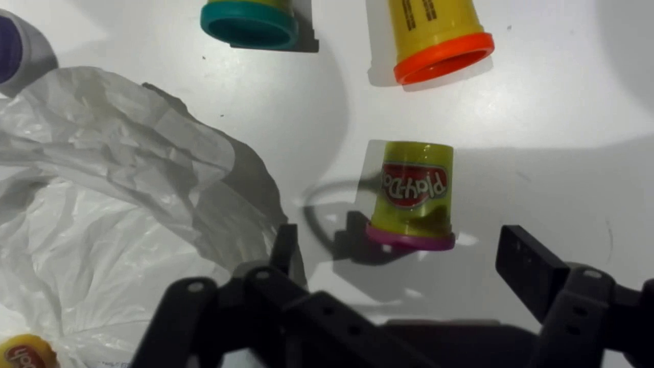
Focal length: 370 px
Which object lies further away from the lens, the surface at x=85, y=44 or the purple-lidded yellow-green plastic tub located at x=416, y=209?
surface at x=85, y=44
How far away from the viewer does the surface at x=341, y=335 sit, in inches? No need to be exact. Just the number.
3
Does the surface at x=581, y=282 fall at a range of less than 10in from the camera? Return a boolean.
true
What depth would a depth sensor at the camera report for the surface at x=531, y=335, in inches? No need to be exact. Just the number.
4
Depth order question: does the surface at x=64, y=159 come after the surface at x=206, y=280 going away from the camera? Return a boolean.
true
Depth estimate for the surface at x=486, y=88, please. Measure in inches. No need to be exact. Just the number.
9
